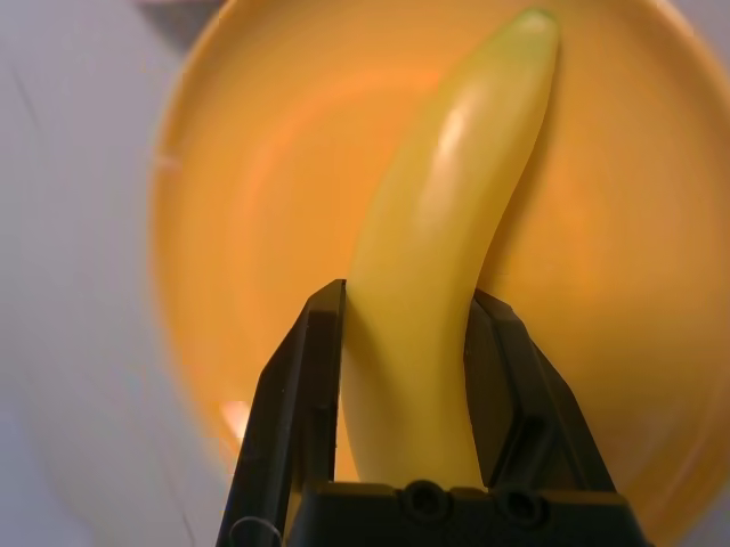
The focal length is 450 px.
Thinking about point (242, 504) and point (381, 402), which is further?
point (381, 402)

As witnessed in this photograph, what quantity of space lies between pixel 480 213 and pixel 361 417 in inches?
2.51

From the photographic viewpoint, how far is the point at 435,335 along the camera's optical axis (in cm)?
10.9

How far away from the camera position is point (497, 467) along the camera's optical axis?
0.09m

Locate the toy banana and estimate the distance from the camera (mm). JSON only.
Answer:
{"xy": [439, 262], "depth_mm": 106}

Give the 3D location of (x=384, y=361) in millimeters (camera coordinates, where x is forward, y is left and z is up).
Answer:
(113, -5, -22)

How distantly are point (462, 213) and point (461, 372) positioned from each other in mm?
42

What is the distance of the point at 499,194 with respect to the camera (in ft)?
0.35

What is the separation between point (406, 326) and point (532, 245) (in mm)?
48

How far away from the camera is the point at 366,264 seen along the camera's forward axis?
11.5cm

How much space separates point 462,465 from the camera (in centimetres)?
11.8

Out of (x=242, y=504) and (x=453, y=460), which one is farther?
(x=453, y=460)

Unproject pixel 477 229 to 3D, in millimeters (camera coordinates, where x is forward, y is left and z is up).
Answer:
(106, -27, 11)

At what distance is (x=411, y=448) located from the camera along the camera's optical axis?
118 millimetres

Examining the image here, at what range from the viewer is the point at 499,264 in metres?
0.13

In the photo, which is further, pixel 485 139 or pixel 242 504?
pixel 485 139

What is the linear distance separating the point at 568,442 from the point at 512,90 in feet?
0.24

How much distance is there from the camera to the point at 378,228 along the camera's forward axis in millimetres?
114
